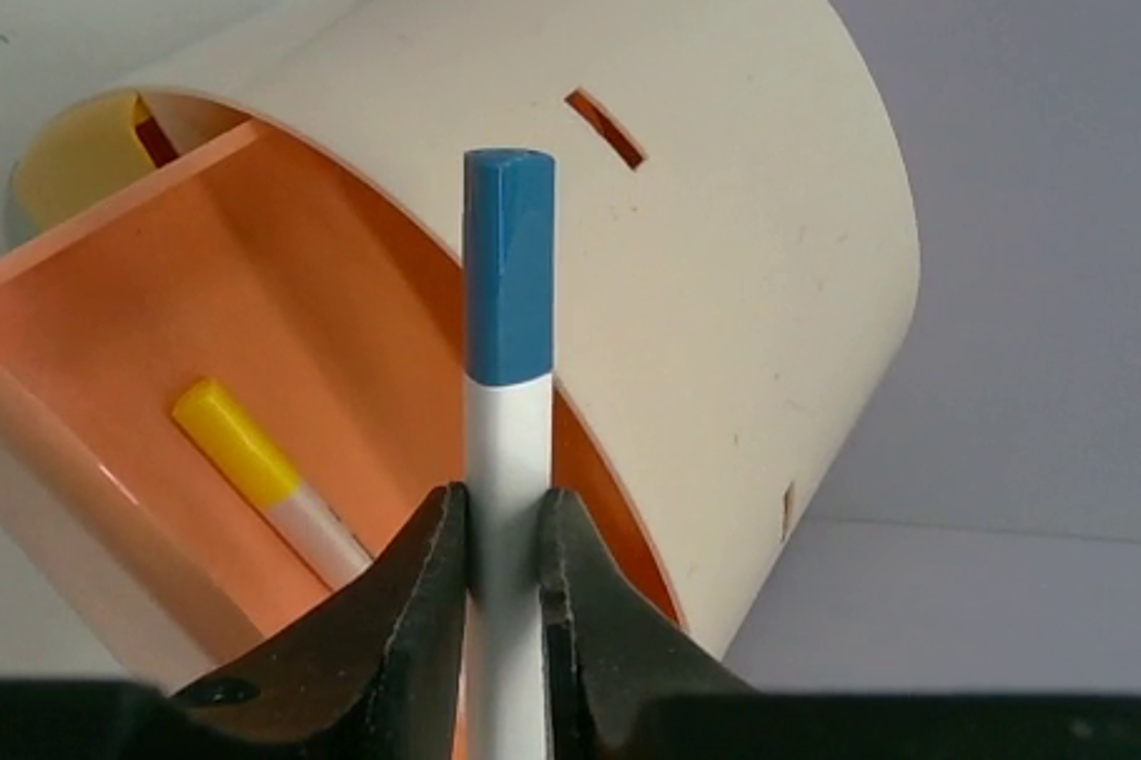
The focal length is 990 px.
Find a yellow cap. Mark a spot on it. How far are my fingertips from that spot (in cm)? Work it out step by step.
Where the fingertips would meet: at (505, 508), depth ≈ 14.9 cm
Yellow cap: at (209, 415), depth ≈ 21.6 cm
Forward = object depth − fingertip depth = 21.6 − 14.9 = 6.7 cm
Right of the fingertips ≈ -6.8 cm
Down from the fingertips ≈ -1.3 cm
Distance = √(forward² + right² + down²) = √(6.7² + (-6.8)² + (-1.3)²) = 9.6 cm
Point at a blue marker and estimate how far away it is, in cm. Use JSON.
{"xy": [510, 206], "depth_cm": 12.4}
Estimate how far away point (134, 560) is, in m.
0.150
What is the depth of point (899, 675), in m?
0.568
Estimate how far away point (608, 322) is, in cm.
20.3
